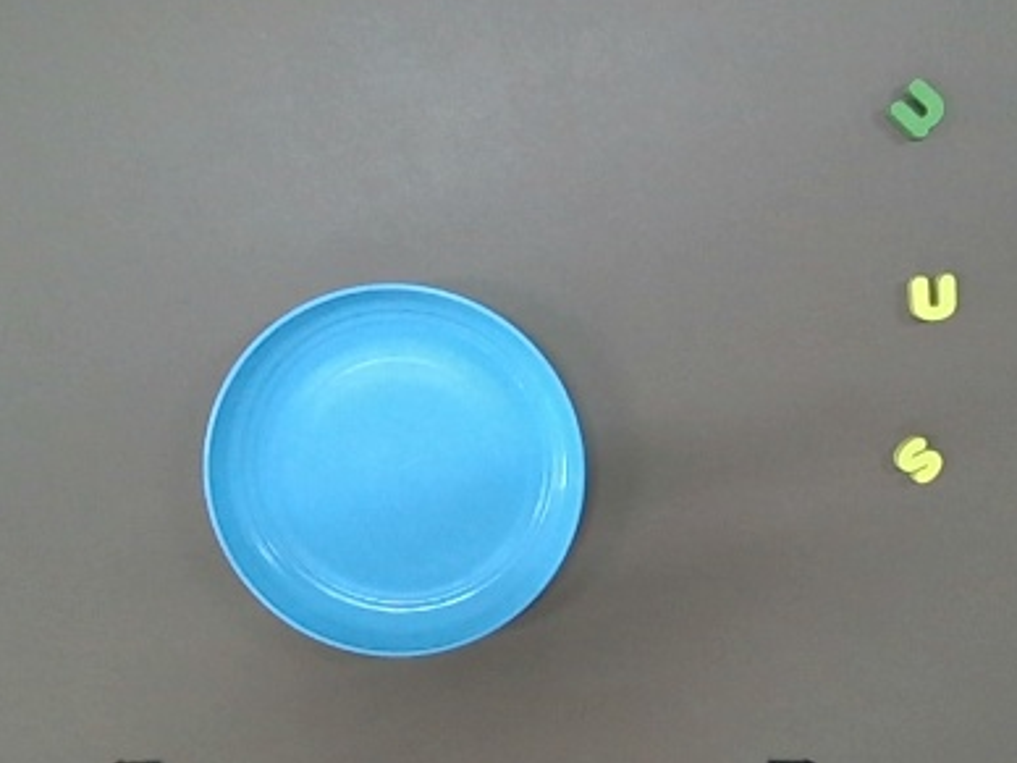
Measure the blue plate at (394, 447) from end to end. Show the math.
Real size ≈ 19.6 cm
Edges: (205, 470), (583, 470)
Size in the image = 583 − 205 = 378 px
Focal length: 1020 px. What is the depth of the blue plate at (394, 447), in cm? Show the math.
Depth = focal length × real size ÷ size in the image = 1020 × 19.6 ÷ 378 = 52.9 cm
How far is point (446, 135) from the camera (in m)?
0.528
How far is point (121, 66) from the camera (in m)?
0.520
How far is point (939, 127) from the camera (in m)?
0.531
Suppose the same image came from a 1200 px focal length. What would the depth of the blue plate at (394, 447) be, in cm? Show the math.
Depth = focal length × real size ÷ size in the image = 1200 × 19.6 ÷ 378 = 62.2 cm
